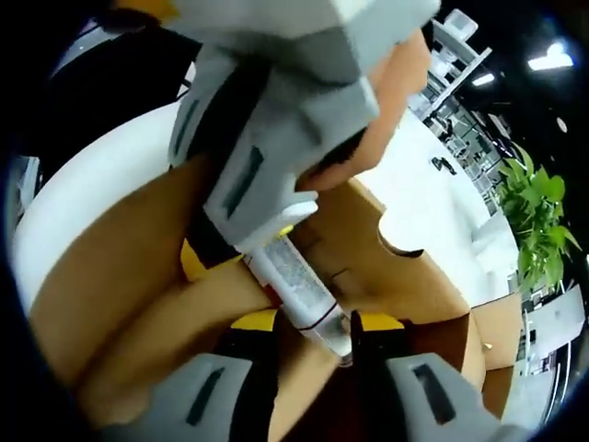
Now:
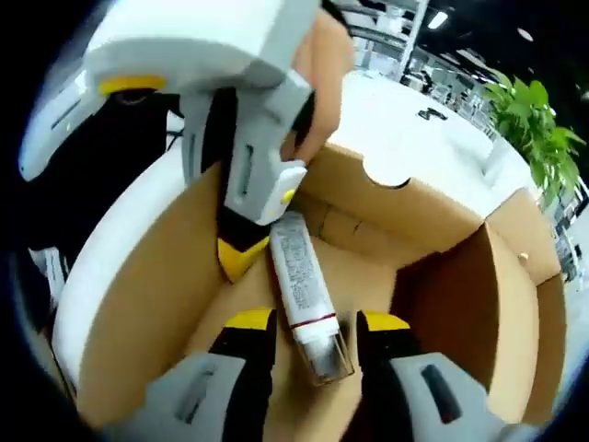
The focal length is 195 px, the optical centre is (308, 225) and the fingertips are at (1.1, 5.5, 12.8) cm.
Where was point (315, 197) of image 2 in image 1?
[306, 223]
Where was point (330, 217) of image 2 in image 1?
[315, 250]
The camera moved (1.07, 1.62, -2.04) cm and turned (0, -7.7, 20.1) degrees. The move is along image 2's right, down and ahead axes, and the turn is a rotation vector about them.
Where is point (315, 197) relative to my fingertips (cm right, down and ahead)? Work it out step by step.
Match in image 1: (306, 223)
Lens distortion: small
With the camera's turn undone = (306, 223) rotated by (0, 7.7, -20.1) degrees = (331, 219)
Parallax in y = 219 - 197 = 22 px
Pixels from centre = 219 - 225 = -6 px
Depth = (focal length * move down - pixels from centre * move ahead) / parallax = (195 * 1.62 - (-6) * (-2.04)) / 22 = (315.9 - 12.24) / 22 = 303.66 / 22 = 13.8 cm
Right of the camera = (x - centre x) * depth / focal length = (315 - 308) * 13.8 / 195 = 0.5 cm
Down from the camera = (y - centre y) * depth / focal length = (197 - 225) * 13.8 / 195 = -2.0 cm
From the fingertips = (right, down, depth) - fingertips = (0.5, -2.0, 13.8) - (1.1, 5.5, 12.8) = (-0.6, -7.5, 1.0) cm
Is that point where the fingertips would close? no
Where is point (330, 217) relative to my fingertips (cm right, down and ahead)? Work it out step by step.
Match in image 1: (315, 250)
Lens distortion: small
With the camera's turn undone = (315, 250) rotated by (0, 7.7, -20.1) degrees = (349, 242)
Parallax in y = 242 - 217 = 25 px
Pixels from centre = 242 - 225 = 17 px
Depth = (focal length * move down - pixels from centre * move ahead) / parallax = (195 * 1.62 - 17 * (-2.04)) / 25 = (315.9 - (-34.68)) / 25 = 350.58 / 25 = 14.0 cm
Right of the camera = (x - centre x) * depth / focal length = (330 - 308) * 14.0 / 195 = 1.6 cm
Down from the camera = (y - centre y) * depth / focal length = (217 - 225) * 14.0 / 195 = -0.6 cm
From the fingertips = (right, down, depth) - fingertips = (1.6, -0.6, 14.0) - (1.1, 5.5, 12.8) = (0.5, -6.1, 1.2) cm
Is that point where the fingertips would close? no
